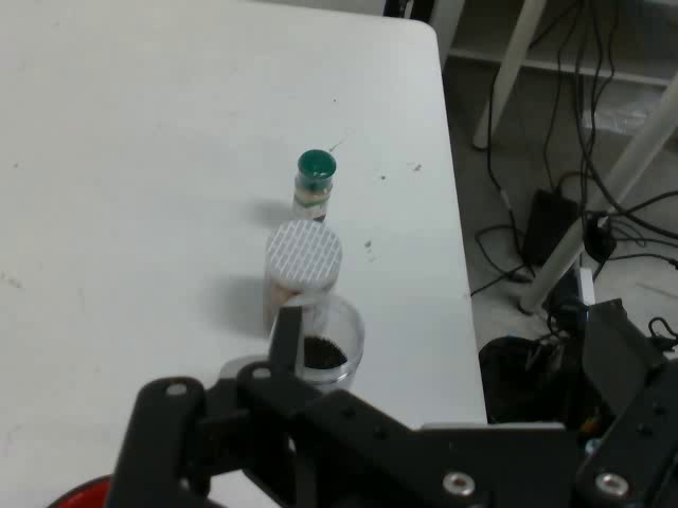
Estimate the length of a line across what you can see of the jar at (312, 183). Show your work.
Physical size: about 3.6 cm
Endpoints: (295, 181), (332, 187)
Apparent size = sqrt((332 - 295)^2 + (187 - 181)^2) = 37 px
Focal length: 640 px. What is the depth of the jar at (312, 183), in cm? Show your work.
Depth = focal length * physical size / apparent size = 640 * 3.6 / 37 = 62.3 cm
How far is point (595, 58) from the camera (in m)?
1.439
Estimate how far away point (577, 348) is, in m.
0.961
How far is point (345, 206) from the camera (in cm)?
71.2
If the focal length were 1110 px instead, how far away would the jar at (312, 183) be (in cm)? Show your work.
Depth = focal length * physical size / apparent size = 1110 * 3.6 / 37 = 108.0 cm
